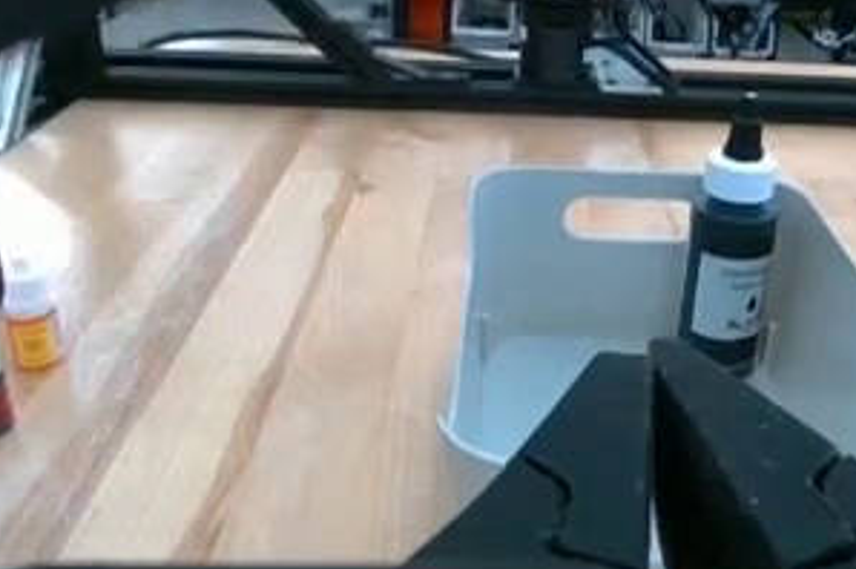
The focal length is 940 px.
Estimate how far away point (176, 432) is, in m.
0.348
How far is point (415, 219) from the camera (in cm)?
53.1
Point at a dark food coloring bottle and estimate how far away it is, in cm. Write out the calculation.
Position in the image: (733, 208)
Endpoints: (689, 228), (775, 238)
Apparent span = √((775 − 689)² + (238 − 228)²) = 87 px
True span ≈ 3.4 cm
Depth = focal length × true span ÷ apparent span = 940 × 3.4 ÷ 87 = 36.7 cm
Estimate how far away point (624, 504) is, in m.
0.067
